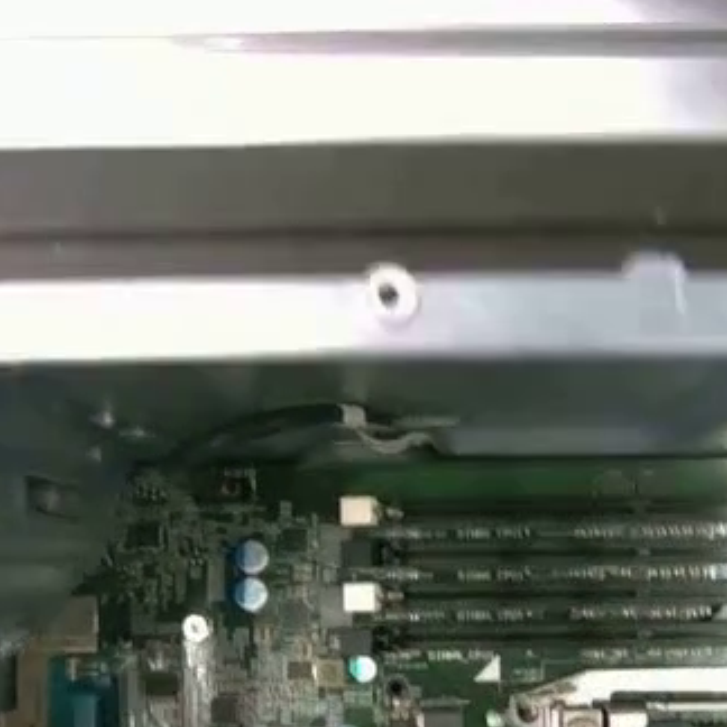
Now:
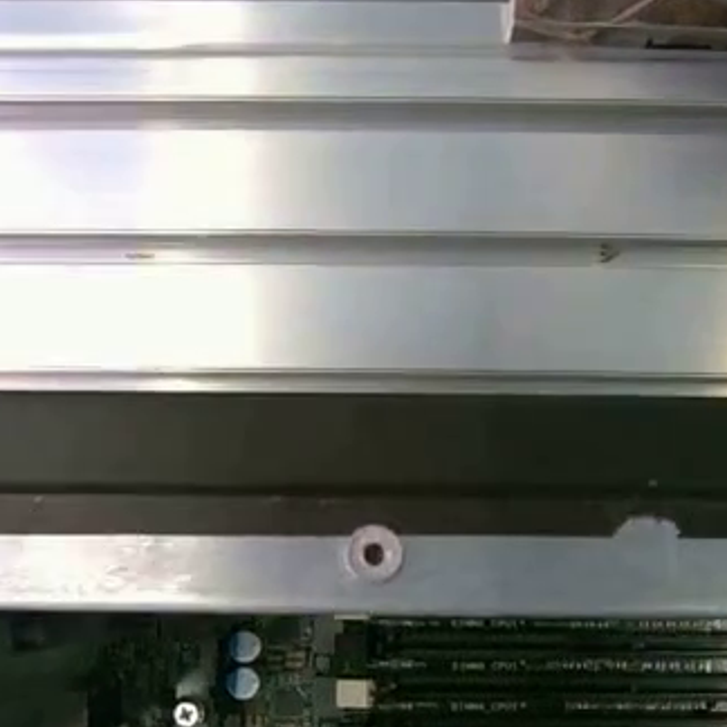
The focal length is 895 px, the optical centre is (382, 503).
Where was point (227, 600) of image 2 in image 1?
[246, 348]
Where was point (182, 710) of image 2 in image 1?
[191, 623]
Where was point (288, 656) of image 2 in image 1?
[295, 569]
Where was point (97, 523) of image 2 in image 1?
[118, 274]
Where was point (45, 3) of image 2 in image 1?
out of view
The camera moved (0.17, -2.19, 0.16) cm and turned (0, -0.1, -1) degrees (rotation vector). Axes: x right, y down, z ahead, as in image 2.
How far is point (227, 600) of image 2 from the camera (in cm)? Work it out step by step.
Same point in image 1: (246, 348)
Lens distortion: small
Without the rotation = (246, 348) rotated by (0, 0.1, 1) degrees = (250, 346)
Parallax in y = 346 - 600 = -254 px
Pixels from centre = 346 - 503 = -157 px
Depth = (focal length × move down - pixels from centre × move ahead) / parallax = (895 × (-2.19) - (-157) × 0.16) / (-254) = (-1960.05 - (-25.12)) / (-254) = -1934.93 / (-254) = 7.6 cm
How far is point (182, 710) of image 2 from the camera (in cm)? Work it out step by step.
Same point in image 1: (191, 623)
Lens distortion: small
Without the rotation = (191, 623) rotated by (0, 0.1, 1) degrees = (191, 620)
Parallax in y = 620 - 710 = -90 px
Pixels from centre = 620 - 503 = 117 px
Depth = (focal length × move down - pixels from centre × move ahead) / parallax = (895 × (-2.19) - 117 × 0.16) / (-90) = (-1960.05 - 18.72) / (-90) = -1978.77 / (-90) = 22.0 cm
